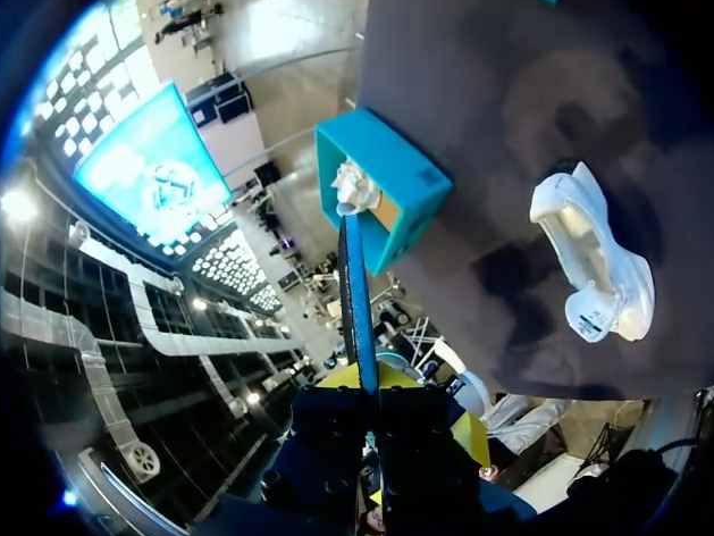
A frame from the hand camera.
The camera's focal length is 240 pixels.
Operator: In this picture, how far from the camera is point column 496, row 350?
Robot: 61.7 centimeters
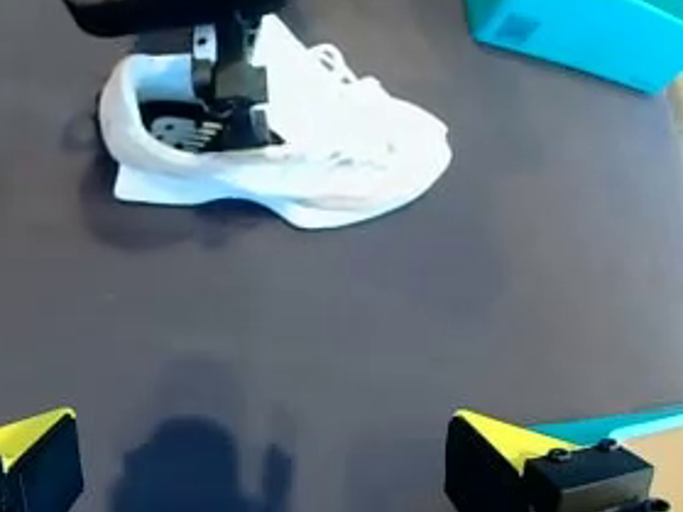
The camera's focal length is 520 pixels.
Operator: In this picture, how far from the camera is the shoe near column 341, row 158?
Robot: 37.2 centimeters
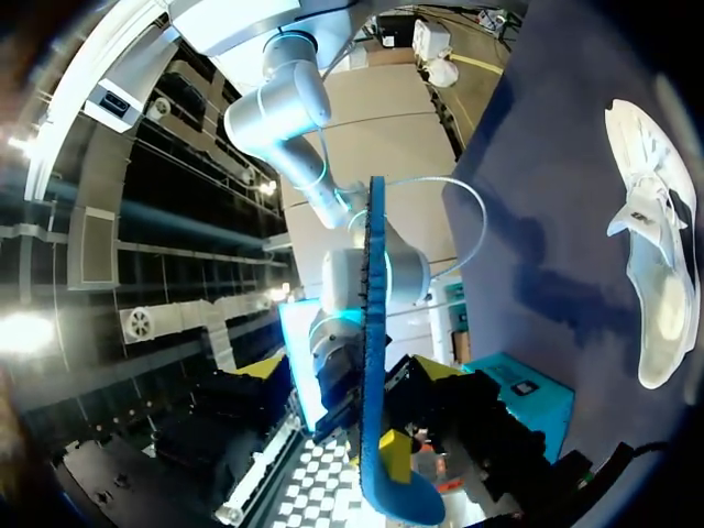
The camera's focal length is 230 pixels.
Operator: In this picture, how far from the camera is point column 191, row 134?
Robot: 384.6 centimeters
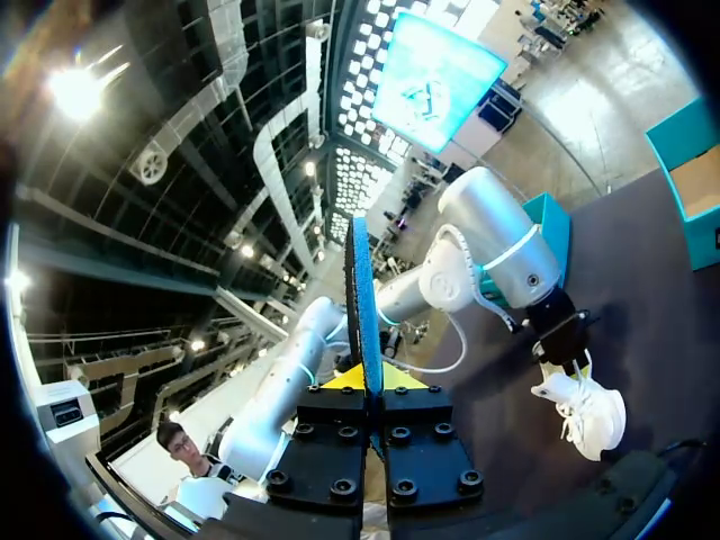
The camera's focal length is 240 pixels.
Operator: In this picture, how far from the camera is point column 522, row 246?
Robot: 24.4 centimeters
